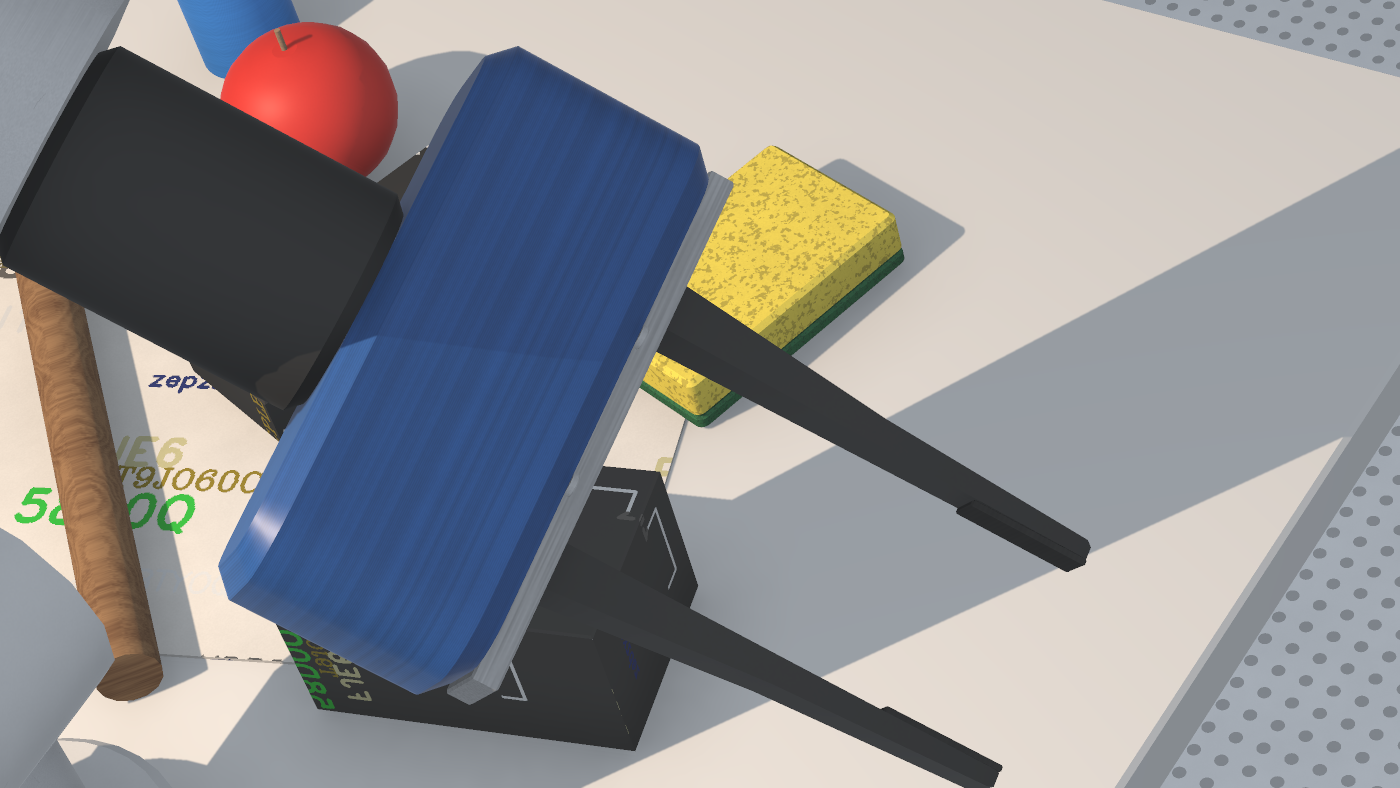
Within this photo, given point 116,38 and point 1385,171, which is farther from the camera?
point 116,38

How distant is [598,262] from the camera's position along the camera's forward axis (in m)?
0.635

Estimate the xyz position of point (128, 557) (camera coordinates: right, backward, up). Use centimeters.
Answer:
(-21.3, -119.4, -6.1)

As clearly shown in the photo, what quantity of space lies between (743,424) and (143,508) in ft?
0.775

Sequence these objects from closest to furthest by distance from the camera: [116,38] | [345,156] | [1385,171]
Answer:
1. [1385,171]
2. [345,156]
3. [116,38]

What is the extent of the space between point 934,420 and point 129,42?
1.514 feet

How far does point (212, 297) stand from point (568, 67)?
757 millimetres

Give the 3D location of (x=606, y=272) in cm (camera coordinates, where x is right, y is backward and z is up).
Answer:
(-1.9, -63.5, 2.4)

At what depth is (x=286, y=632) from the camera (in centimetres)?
111.4

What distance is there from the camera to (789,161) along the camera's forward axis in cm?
125.4

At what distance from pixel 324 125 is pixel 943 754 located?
0.691 metres

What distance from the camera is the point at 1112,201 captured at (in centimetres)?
124.0

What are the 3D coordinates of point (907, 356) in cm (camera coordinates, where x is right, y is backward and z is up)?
(7.8, -120.7, 1.4)

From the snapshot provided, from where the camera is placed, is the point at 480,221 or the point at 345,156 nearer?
the point at 480,221

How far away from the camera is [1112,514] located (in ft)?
3.719

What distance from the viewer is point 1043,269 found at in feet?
4.011

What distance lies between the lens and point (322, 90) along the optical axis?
50.80 inches

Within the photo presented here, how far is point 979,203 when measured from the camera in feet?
4.115

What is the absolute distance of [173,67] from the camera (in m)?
1.421

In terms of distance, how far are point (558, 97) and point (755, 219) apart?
1.959 feet

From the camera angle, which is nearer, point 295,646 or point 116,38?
point 295,646

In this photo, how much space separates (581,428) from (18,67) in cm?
12.8

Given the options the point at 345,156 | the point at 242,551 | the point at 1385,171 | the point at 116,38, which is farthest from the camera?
the point at 116,38
